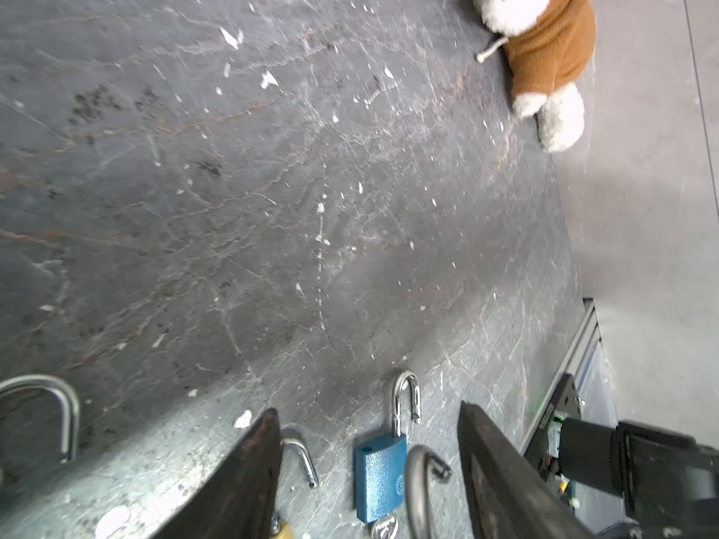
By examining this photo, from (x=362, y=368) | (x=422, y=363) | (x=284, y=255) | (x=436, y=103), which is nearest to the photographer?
(x=284, y=255)

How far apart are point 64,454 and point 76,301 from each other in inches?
1.92

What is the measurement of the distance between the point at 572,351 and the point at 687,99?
37.9 cm

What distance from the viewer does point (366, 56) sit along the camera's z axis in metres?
0.221

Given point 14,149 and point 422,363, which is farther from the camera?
point 422,363

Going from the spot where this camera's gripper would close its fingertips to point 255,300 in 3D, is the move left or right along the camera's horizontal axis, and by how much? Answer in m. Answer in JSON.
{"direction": "left", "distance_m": 0.056}

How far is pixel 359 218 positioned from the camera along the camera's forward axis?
20.5 cm

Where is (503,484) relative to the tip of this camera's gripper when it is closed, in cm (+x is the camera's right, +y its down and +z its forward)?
(2.6, -0.5, -3.3)

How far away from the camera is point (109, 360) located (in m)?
0.120

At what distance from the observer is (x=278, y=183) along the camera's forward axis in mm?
169

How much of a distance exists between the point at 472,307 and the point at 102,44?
29.6 cm

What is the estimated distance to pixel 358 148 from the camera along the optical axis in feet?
0.686

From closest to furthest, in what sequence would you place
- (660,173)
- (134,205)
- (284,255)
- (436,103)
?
(134,205), (284,255), (436,103), (660,173)

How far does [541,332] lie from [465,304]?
189 millimetres

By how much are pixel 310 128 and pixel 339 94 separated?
0.038m

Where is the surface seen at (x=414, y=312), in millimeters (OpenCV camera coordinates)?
(44, 31, 233)

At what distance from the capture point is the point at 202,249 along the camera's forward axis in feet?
0.469

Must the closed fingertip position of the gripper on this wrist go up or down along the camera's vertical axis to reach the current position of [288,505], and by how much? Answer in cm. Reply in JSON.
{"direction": "down", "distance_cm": 6.5}

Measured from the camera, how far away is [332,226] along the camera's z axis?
0.624 ft

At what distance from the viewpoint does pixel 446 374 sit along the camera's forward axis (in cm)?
25.3

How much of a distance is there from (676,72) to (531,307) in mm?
389

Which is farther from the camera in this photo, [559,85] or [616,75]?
[616,75]

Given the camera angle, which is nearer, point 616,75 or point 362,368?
point 362,368

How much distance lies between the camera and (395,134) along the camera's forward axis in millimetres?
235

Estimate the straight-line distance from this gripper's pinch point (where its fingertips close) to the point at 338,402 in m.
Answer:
0.093

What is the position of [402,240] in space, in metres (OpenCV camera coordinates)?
(0.034, -0.022, 0.230)

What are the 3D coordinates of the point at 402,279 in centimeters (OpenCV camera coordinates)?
(3.3, 0.6, 22.7)
